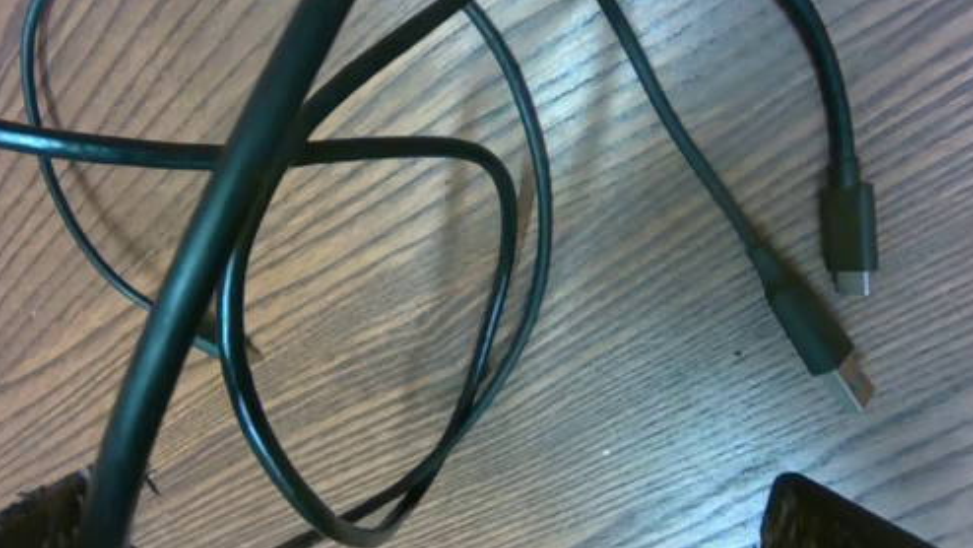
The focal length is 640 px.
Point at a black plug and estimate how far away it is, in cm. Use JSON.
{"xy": [812, 330], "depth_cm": 17.3}
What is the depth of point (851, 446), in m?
0.184
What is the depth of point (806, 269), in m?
0.176
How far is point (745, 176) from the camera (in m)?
0.175
